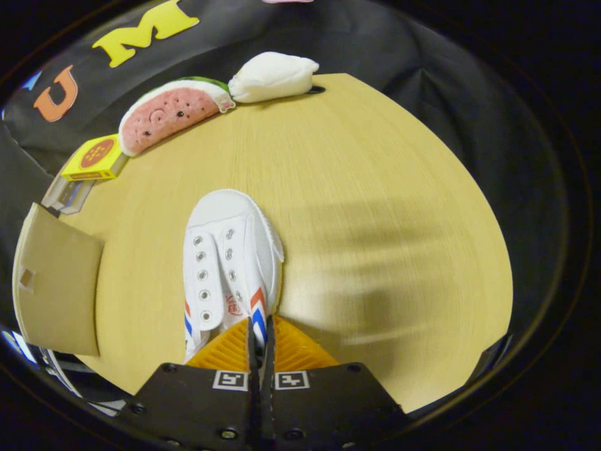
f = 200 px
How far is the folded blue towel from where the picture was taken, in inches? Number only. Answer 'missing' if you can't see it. missing
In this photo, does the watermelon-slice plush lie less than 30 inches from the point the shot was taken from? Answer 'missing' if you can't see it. Yes.
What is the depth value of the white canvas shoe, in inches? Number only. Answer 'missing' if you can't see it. 5.7
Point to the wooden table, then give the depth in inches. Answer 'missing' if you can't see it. (362, 207), 7.7 inches
